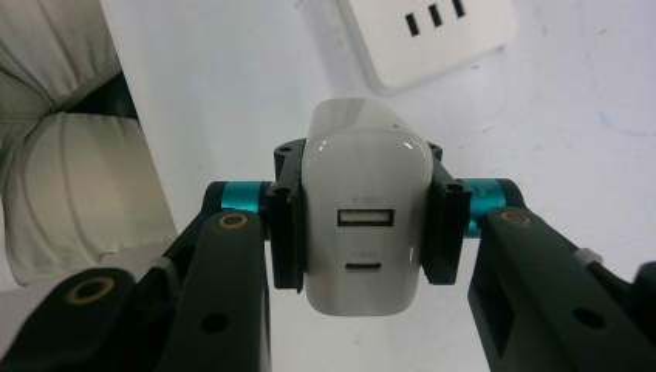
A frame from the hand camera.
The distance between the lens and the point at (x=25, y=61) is 34.9 centimetres.
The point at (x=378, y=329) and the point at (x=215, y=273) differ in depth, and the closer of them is the point at (x=215, y=273).
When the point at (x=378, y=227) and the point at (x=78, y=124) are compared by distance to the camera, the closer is the point at (x=378, y=227).
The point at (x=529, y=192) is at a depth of 23.5 centimetres.
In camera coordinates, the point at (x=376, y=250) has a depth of 9.3 centimetres.
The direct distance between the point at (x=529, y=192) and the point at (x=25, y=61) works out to 49.0 centimetres.
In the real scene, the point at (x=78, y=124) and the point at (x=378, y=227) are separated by 41.4 centimetres, point to point.
